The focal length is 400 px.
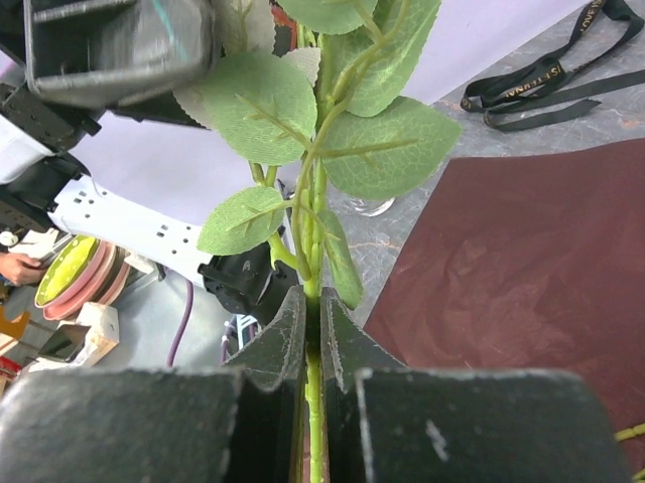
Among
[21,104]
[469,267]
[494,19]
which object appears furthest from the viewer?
[494,19]

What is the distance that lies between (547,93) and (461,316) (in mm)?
355

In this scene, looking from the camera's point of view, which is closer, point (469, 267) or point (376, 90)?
point (376, 90)

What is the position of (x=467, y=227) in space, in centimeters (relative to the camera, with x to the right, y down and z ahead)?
(18.2, -1.8, 48.8)

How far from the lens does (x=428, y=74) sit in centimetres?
71.3

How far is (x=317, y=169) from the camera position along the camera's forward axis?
121mm

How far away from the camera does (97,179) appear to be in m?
0.700

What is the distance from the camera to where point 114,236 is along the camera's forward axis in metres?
0.461

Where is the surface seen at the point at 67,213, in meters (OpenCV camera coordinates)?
(-0.292, -0.033, 0.449)

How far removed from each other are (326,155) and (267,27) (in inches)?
1.70

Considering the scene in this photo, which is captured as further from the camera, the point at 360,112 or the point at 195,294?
the point at 195,294

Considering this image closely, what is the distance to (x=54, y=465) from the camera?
1.15 inches

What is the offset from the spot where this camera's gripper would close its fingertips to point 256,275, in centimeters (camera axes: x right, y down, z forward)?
(-7.5, 1.8, 32.2)

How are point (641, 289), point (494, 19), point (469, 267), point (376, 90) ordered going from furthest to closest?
point (494, 19) → point (469, 267) → point (641, 289) → point (376, 90)

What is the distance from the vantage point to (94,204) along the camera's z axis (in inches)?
18.00

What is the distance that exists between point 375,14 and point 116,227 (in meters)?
0.433

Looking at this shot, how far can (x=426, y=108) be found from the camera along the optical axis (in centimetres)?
11.9

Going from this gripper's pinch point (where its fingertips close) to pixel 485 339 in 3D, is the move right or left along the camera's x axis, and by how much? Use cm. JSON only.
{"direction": "right", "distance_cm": 16.9}

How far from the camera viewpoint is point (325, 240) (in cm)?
12.4

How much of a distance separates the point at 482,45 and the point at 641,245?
48.1 centimetres

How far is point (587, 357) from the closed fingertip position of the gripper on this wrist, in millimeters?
316

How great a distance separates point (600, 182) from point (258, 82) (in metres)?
0.456

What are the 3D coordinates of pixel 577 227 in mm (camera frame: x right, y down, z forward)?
(274, -15, 414)

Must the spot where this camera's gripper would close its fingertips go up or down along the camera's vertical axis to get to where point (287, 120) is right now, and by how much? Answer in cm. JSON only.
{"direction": "up", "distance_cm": 5.7}

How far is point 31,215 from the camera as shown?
445 millimetres

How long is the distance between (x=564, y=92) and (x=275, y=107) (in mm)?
569

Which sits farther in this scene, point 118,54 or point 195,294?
point 195,294
